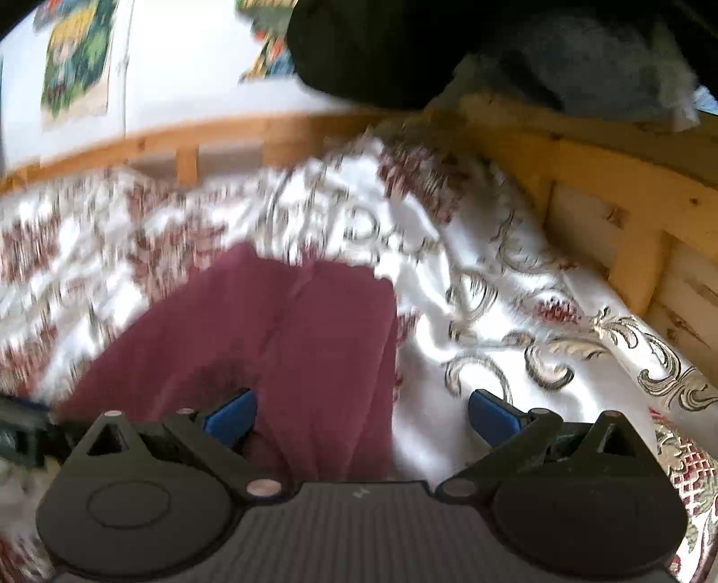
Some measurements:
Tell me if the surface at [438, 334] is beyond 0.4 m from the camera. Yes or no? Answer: no
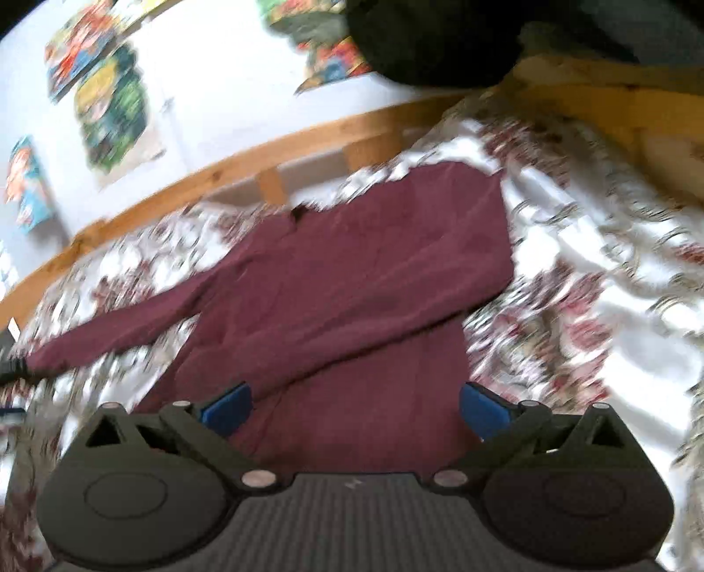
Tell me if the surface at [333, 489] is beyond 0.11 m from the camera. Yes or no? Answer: no
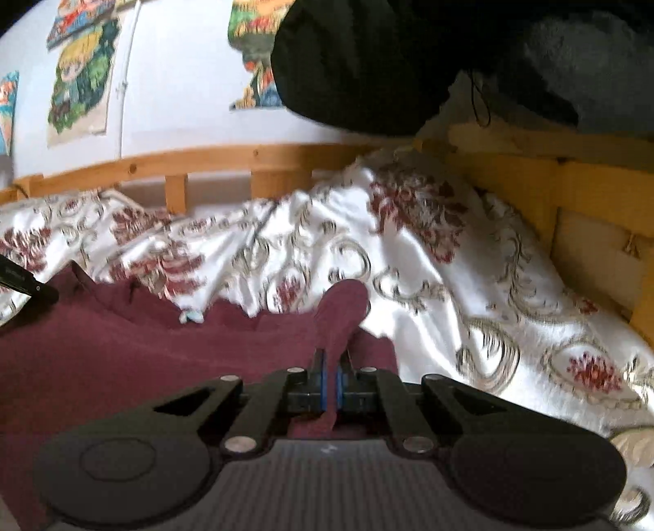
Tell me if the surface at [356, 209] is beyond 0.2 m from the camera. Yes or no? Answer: yes
